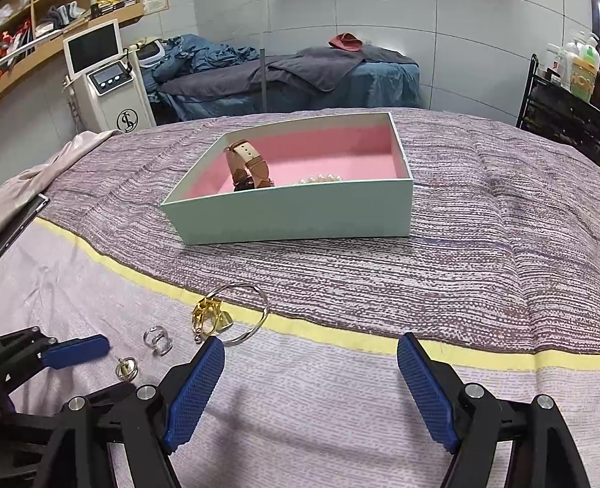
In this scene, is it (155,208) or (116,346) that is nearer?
(116,346)

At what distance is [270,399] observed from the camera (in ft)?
0.396

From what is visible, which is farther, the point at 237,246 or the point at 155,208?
the point at 155,208

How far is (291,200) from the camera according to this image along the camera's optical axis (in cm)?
18.4

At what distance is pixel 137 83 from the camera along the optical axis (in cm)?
109.6

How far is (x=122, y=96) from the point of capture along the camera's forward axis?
1057 millimetres

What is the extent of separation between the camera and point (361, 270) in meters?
0.175

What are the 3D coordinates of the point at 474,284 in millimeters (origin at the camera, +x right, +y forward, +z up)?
(110, 145, -24)

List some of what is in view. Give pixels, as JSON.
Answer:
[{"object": "white machine", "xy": [108, 77]}]

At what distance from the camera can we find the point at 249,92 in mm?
948

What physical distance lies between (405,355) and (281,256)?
12.2 cm

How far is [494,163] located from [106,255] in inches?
17.38

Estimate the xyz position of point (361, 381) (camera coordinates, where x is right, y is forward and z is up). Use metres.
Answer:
(0.030, 0.120, -0.068)

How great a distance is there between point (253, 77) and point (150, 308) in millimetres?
969

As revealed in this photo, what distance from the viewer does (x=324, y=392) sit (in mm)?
120

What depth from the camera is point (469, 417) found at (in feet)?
0.184

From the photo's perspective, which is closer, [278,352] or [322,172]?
[278,352]

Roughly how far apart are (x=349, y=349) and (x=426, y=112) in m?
0.407
